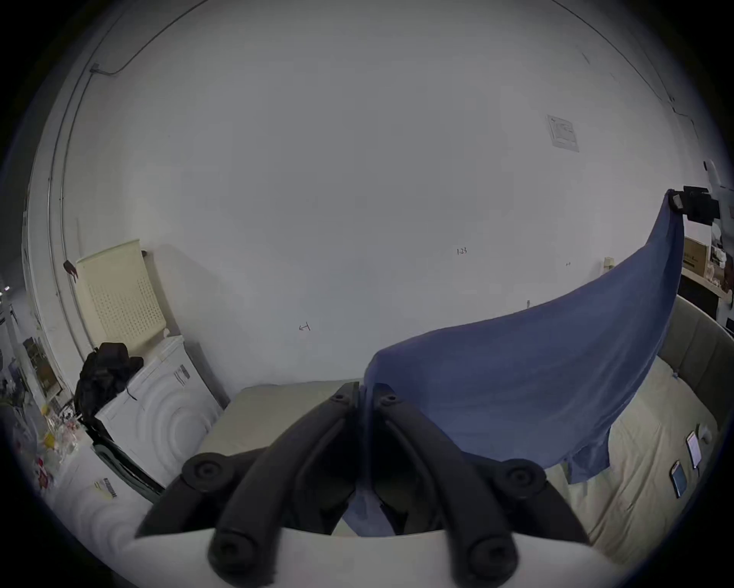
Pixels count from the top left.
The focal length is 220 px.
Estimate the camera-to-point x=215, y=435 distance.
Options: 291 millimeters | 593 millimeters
593 millimeters
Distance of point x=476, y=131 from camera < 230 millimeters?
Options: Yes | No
No
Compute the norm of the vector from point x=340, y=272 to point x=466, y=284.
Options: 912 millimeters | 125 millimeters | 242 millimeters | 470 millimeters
470 millimeters
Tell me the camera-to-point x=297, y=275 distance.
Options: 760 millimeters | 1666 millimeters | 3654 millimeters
760 millimeters
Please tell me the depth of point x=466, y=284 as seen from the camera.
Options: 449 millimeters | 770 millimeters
770 millimeters
